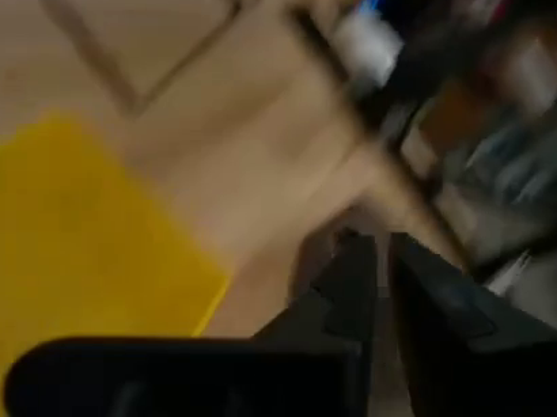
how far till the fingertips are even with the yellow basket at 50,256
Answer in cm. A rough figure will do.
It's 14 centimetres.
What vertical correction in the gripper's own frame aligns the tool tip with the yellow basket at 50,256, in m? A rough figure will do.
The up/down offset of the yellow basket at 50,256 from the tool axis, in the end effector's frame, is 0.09 metres down.
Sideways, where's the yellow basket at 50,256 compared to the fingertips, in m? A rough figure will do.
0.20 metres left to line up with the yellow basket at 50,256.
